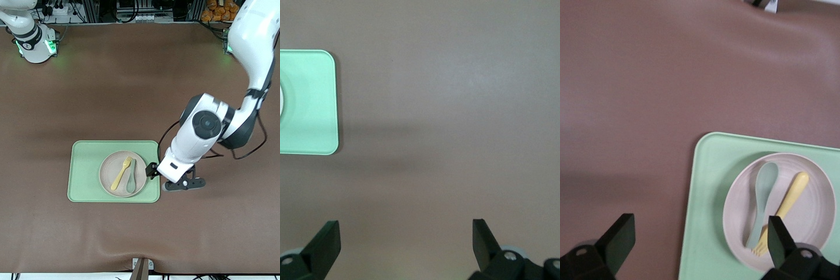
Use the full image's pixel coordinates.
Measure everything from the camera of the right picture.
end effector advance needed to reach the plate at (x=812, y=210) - 20 cm
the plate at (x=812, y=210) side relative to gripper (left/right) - Right
